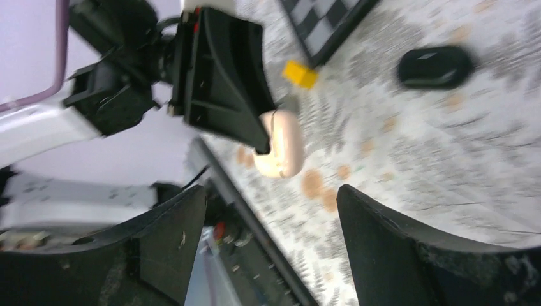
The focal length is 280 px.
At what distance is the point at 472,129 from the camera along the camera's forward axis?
22.6 cm

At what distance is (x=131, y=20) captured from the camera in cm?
24.8

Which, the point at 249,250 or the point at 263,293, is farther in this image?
the point at 249,250

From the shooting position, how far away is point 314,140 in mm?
380

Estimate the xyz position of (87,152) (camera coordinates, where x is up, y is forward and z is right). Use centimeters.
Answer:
(0.9, 70.5, -48.0)

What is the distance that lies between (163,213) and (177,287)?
0.03m

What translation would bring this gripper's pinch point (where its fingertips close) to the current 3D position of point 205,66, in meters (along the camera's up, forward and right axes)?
(0.093, 0.080, -0.055)

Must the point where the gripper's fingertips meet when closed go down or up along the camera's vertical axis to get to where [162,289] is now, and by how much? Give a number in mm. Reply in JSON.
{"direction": "down", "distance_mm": 27}

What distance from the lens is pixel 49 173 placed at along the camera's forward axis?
0.68 m

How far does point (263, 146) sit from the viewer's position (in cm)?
21.4

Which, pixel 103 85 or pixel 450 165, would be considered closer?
pixel 450 165

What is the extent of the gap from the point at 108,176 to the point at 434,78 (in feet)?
2.63

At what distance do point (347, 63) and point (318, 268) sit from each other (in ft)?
0.86

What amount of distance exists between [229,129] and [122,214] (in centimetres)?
33.0

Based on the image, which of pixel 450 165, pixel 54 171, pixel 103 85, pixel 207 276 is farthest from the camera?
pixel 54 171

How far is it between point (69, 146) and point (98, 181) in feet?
0.39

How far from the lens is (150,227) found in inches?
3.38

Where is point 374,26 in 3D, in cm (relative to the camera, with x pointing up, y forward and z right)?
(15.1, 31.9, 11.9)

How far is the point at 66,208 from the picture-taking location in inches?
15.94

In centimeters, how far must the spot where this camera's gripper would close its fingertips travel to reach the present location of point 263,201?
32.1

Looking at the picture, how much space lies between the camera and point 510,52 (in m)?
0.21

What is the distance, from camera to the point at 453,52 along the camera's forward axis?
22.6 cm

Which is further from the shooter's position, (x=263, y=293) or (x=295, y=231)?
(x=263, y=293)

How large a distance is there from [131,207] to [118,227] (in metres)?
0.43

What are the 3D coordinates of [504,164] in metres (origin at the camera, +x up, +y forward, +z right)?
(-0.006, 0.206, 0.175)

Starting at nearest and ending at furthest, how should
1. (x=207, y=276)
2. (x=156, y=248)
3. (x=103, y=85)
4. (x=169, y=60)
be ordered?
(x=156, y=248) → (x=169, y=60) → (x=103, y=85) → (x=207, y=276)

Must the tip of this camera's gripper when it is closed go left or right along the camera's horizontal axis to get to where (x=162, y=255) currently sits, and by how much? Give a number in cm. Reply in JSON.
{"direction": "left", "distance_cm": 3.6}
